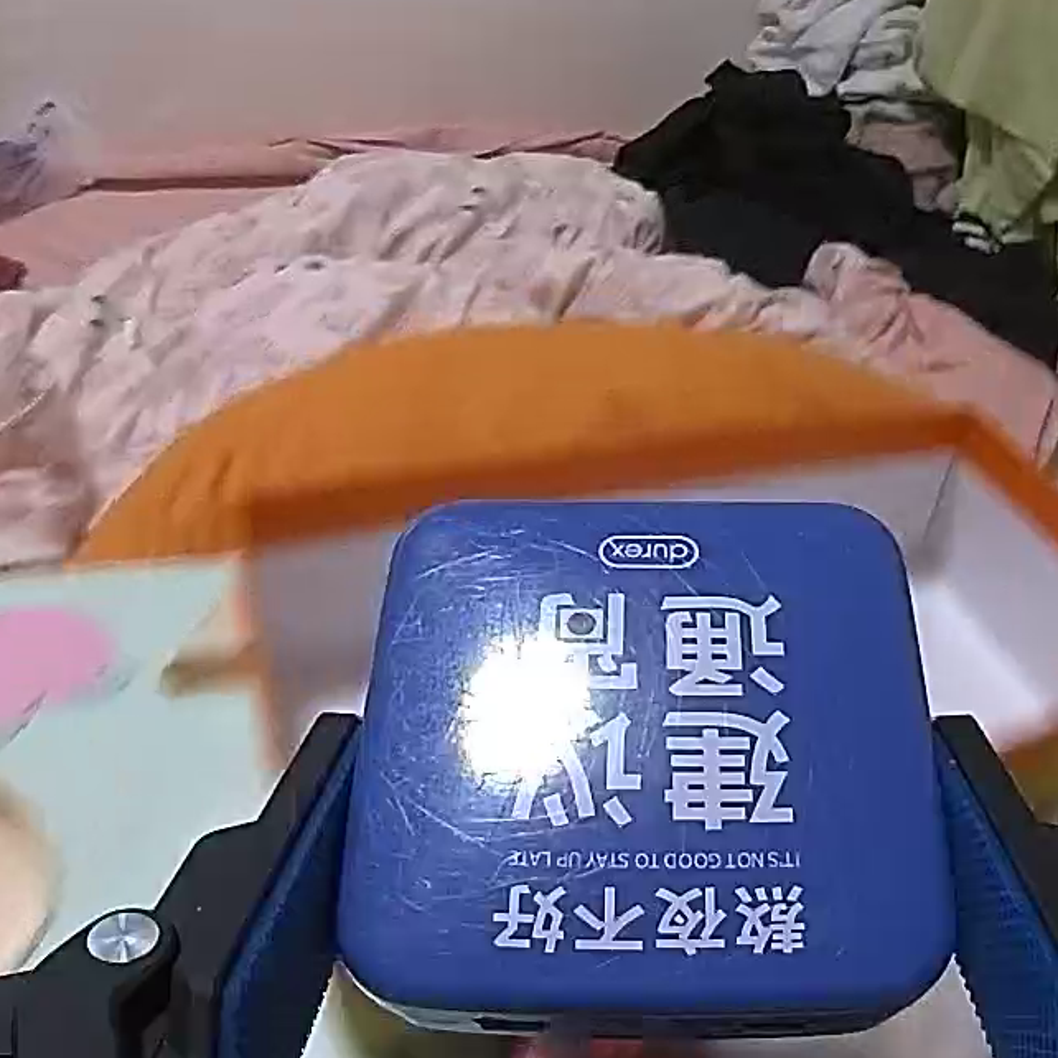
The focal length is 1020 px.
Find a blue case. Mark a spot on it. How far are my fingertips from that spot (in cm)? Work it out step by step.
Where the fingertips would meet: at (635, 746), depth ≈ 13.1 cm
Blue case: at (646, 744), depth ≈ 10.6 cm
Ahead = object depth − fingertip depth = 10.6 − 13.1 = -2.5 cm
Right of the fingertips ≈ 0.1 cm
Down from the fingertips ≈ -0.7 cm
Total distance = √(ahead² + right² + down²) = √((-2.5)² + 0.1² + (-0.7)²) = 2.6 cm
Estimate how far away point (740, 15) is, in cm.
148.2
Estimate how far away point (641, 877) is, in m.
0.096
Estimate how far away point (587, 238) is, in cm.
104.0
